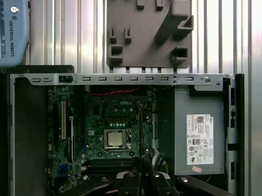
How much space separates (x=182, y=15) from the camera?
0.855ft

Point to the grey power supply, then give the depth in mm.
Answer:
(198, 131), 250 mm

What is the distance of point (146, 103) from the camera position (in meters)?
0.39

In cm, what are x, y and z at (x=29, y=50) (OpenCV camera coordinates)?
(-24.0, -11.9, 38.0)

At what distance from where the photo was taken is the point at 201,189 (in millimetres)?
95

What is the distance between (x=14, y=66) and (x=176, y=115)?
36.1 cm

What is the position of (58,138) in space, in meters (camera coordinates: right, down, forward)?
(-0.165, 0.088, 0.372)

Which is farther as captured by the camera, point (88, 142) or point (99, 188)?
point (88, 142)

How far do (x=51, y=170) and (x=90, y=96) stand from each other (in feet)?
0.63

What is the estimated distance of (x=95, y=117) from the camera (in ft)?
1.25

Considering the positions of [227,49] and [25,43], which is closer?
[25,43]

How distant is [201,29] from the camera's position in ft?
1.34

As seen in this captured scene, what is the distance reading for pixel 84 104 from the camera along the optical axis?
37.8 cm

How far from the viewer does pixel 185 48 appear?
36.2 centimetres

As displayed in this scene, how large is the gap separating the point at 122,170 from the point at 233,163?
9.16 inches

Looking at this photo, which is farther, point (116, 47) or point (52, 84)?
point (116, 47)

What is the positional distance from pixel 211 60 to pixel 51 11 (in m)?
0.41

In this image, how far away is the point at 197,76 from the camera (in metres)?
0.24
